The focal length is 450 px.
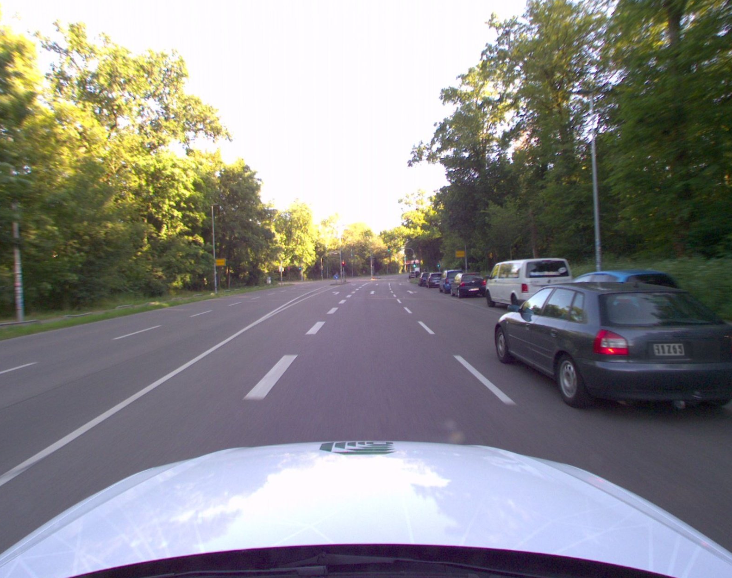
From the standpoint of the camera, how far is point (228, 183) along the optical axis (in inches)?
1769

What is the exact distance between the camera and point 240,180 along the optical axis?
46.7 m

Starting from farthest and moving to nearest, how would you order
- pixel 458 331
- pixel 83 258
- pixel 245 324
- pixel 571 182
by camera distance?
pixel 571 182 > pixel 83 258 > pixel 245 324 > pixel 458 331

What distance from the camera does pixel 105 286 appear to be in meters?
23.4

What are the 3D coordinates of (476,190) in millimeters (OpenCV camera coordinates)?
(9972, -8850, 40830)

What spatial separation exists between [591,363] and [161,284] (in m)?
32.5

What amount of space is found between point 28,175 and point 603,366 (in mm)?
18473

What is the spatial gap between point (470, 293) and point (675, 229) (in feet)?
33.3

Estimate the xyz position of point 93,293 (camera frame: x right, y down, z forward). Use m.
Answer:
(-14.00, 0.19, 22.60)

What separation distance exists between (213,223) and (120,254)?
20.6 metres

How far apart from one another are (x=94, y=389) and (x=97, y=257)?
20.3 meters

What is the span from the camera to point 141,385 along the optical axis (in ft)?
20.7

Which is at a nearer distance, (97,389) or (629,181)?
(97,389)

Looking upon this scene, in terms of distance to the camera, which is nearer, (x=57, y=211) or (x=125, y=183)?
(x=57, y=211)

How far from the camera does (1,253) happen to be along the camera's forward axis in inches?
666

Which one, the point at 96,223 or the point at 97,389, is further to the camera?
the point at 96,223

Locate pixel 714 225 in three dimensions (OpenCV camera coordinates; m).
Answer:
(11.73, -2.14, 15.50)

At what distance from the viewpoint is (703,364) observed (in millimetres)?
3796

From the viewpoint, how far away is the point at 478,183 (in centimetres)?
4483

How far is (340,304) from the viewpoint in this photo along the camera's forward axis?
895 inches

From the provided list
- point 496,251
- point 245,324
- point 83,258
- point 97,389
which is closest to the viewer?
point 97,389

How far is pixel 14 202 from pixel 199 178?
20.5 metres

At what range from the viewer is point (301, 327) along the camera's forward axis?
12901mm
